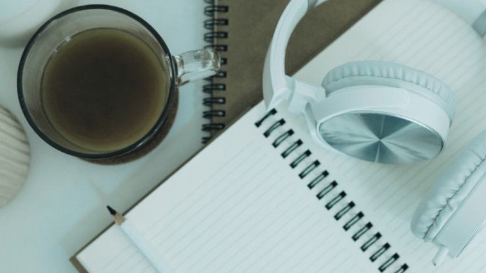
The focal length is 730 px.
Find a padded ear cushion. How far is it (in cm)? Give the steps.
Position in the image: (391, 79)
Edge pixels: (329, 72), (452, 92)
Apparent size = sqrt((452 - 329)**2 + (92 - 72)**2) = 125 px
Real size ~ 7.1 cm
Depth = focal length * real size / apparent size = 730 * 7.1 / 125 = 41.5 cm
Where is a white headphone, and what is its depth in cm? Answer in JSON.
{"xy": [415, 99], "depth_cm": 40.4}
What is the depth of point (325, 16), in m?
0.484
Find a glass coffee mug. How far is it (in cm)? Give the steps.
Position in the image: (104, 83)
Edge pixels: (17, 85), (217, 70)
Apparent size = sqrt((217 - 17)**2 + (85 - 70)**2) = 201 px
Real size ~ 12.5 cm
Depth = focal length * real size / apparent size = 730 * 12.5 / 201 = 45.4 cm
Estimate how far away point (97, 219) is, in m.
0.488
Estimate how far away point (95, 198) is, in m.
0.489
